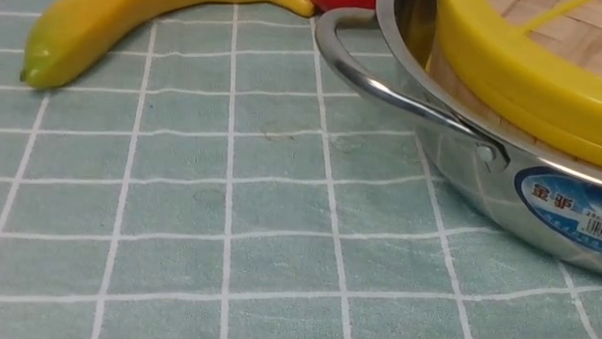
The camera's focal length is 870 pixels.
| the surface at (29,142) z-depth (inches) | 16 |
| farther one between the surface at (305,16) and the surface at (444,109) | surface at (305,16) |
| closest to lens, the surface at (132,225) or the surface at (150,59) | surface at (132,225) |
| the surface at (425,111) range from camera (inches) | 12 |
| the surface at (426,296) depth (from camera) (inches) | 13 |
